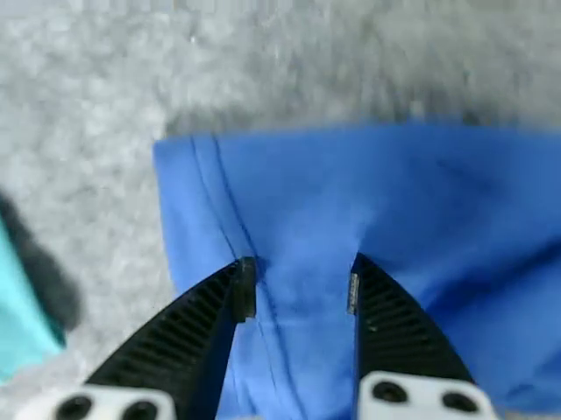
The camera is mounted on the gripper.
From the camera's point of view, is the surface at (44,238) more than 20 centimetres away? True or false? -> False
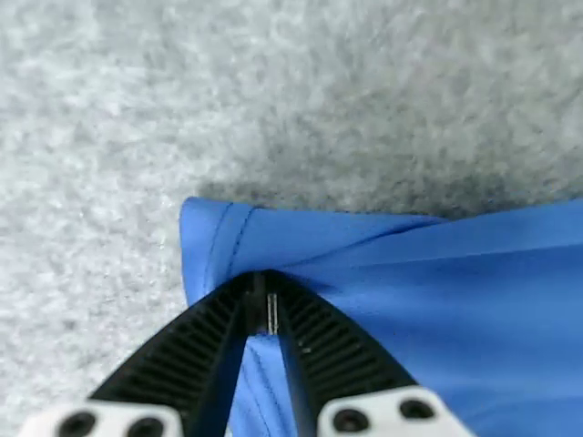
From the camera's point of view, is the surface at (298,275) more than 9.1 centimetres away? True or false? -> True
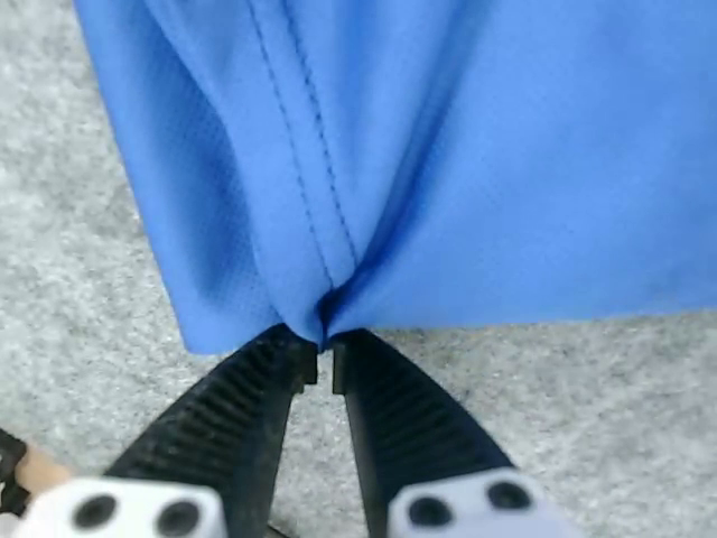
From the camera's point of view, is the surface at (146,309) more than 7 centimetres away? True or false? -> True
